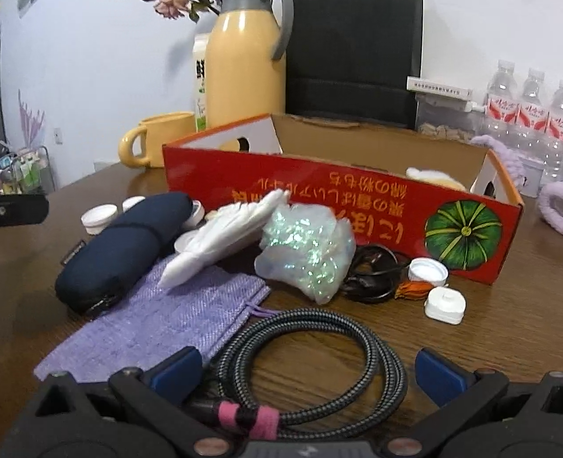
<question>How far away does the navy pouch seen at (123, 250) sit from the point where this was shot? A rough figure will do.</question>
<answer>8 inches</answer>
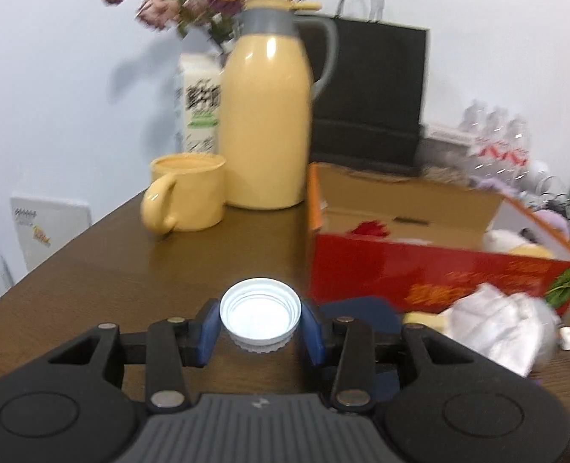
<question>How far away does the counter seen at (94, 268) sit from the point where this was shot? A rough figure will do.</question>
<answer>11 inches</answer>
